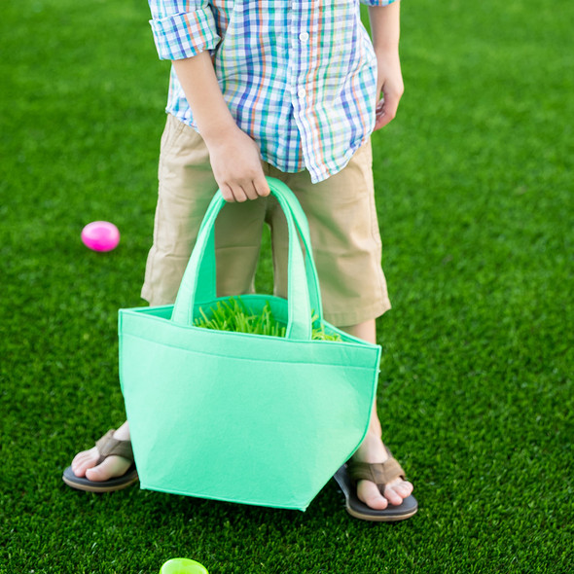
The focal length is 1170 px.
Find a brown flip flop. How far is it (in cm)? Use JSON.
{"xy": [380, 481], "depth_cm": 141.4}
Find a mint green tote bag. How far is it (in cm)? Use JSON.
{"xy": [244, 385], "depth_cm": 123.0}
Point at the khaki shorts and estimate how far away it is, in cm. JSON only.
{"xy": [245, 224], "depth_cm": 137.0}
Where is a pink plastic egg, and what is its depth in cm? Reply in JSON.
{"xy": [100, 235], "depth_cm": 188.7}
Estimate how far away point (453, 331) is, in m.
1.734
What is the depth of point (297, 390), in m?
1.235
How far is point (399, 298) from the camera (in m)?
1.809
